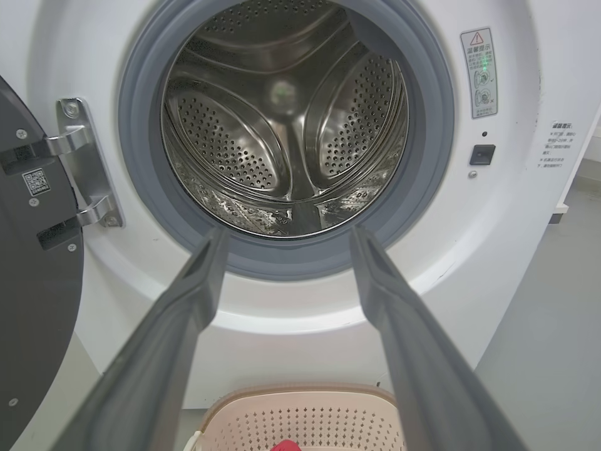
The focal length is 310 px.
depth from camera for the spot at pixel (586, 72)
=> Close to 26.5 cm.
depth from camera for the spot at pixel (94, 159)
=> Close to 30.6 cm.
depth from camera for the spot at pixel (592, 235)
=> Close to 101.0 cm.
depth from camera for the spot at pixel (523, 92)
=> Close to 28.4 cm.
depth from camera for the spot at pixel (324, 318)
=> Close to 43.8 cm.
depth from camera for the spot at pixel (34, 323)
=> Close to 27.6 cm.
